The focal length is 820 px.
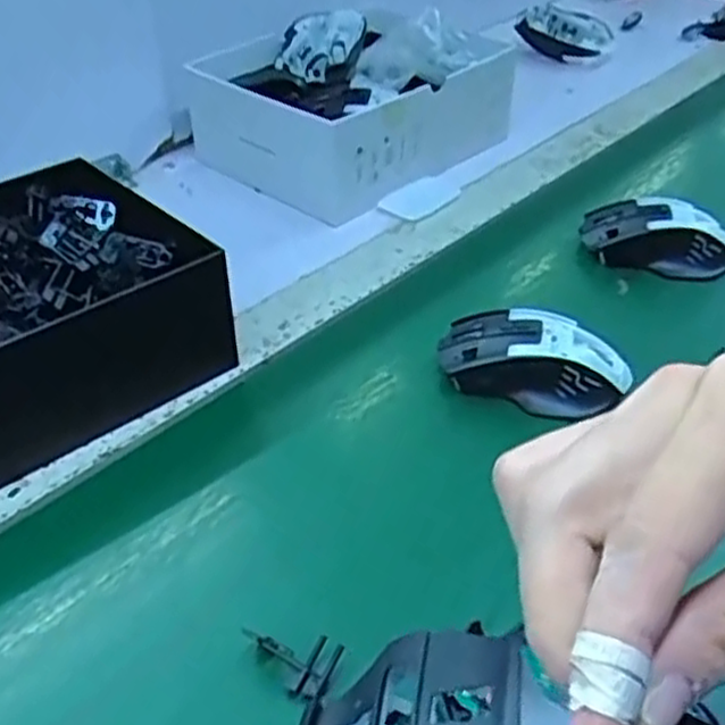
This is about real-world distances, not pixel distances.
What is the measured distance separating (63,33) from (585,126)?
506mm

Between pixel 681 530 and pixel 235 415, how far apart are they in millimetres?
370

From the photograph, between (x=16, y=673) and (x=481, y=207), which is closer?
(x=16, y=673)

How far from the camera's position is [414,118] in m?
0.689

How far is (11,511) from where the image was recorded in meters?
0.436

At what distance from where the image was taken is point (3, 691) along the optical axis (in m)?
0.353

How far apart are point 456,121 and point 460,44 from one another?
0.318ft

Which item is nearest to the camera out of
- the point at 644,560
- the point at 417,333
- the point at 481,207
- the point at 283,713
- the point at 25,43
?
the point at 644,560

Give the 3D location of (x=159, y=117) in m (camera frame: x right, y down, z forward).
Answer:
(-0.195, -0.235, 0.795)

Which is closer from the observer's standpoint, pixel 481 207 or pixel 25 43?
pixel 481 207

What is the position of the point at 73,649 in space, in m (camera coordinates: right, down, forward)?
(-0.132, 0.131, 0.372)

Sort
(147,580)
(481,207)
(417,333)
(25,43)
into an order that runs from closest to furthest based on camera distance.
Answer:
(147,580) → (417,333) → (481,207) → (25,43)

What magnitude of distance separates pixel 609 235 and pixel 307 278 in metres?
0.228

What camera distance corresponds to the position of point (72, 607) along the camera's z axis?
38.9 centimetres

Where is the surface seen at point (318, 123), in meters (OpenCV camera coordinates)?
(-0.034, -0.185, 0.640)

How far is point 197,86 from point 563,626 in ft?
2.247

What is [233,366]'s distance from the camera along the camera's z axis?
52.9 centimetres

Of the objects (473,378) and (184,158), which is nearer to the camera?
(473,378)

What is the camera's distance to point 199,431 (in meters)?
0.492

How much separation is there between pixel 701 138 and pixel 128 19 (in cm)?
72.7

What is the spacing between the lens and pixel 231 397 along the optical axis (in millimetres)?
507

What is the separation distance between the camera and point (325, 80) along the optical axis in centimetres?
75.0

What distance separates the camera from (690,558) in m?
0.156
